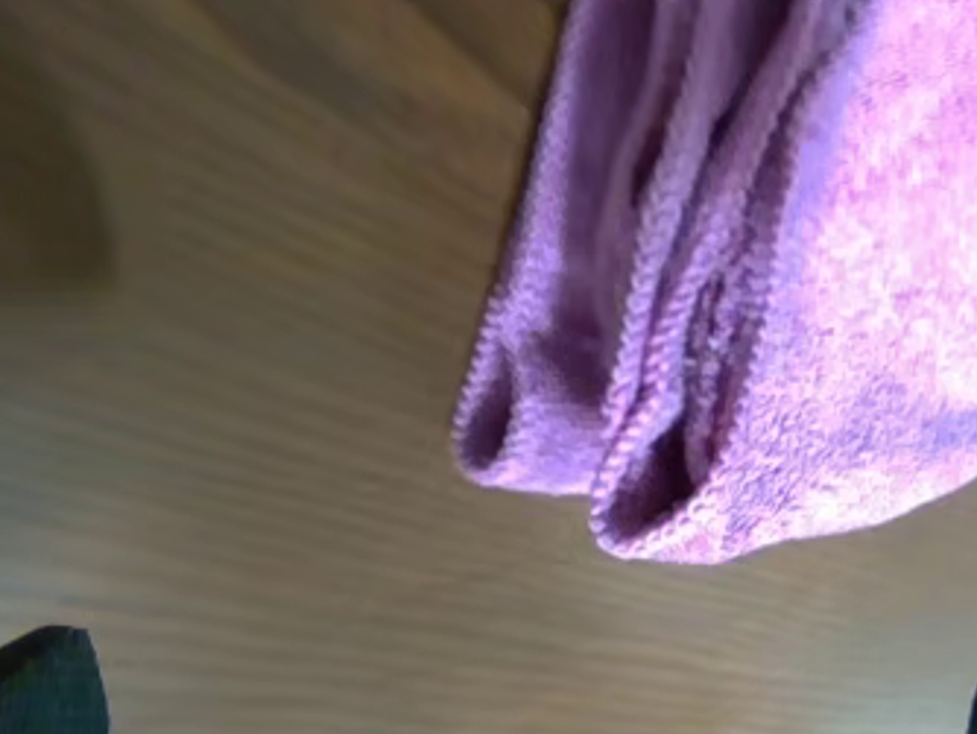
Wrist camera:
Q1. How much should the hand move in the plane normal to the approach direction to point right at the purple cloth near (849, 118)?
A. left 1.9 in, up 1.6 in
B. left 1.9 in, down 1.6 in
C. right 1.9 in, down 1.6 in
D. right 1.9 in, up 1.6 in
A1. D. right 1.9 in, up 1.6 in

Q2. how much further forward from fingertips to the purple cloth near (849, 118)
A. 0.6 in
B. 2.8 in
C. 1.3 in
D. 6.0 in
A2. B. 2.8 in

